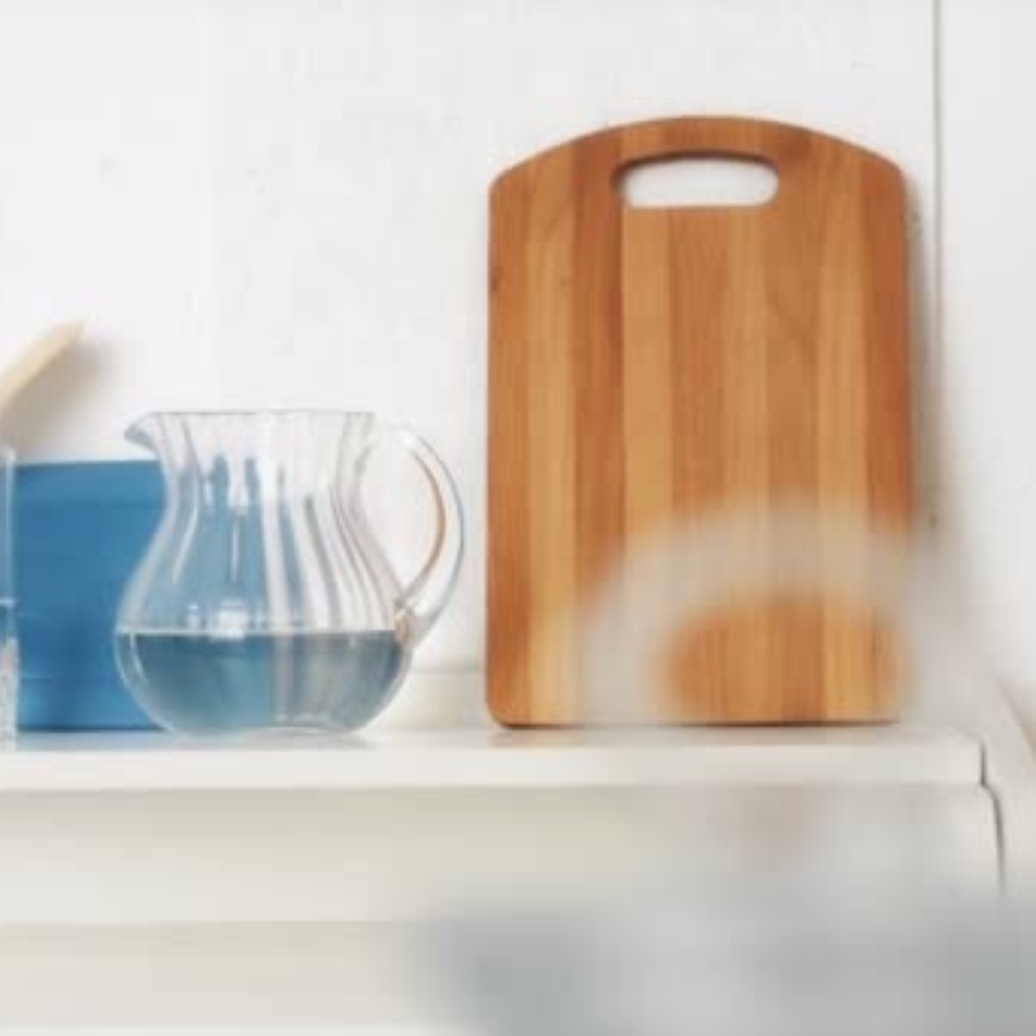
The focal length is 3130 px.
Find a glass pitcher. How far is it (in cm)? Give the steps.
Location: (277, 574)
Edges: (213, 731), (340, 413)
Span in the image = sqrt((340 - 213)^2 + (731 - 413)^2) = 342 px
Real span ≈ 17.4 cm
Distance from the camera = focal length * real span / span in the image = 3130 * 17.4 / 342 = 159.2 cm
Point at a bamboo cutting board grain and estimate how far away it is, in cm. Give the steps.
Location: (695, 434)
Edges: (683, 719), (713, 119)
Span in the image = sqrt((713 - 683)^2 + (719 - 119)^2) = 601 px
Real span ≈ 32.1 cm
Distance from the camera = focal length * real span / span in the image = 3130 * 32.1 / 601 = 167.2 cm
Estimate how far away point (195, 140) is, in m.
1.769
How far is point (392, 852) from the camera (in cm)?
172.7
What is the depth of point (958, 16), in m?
1.728
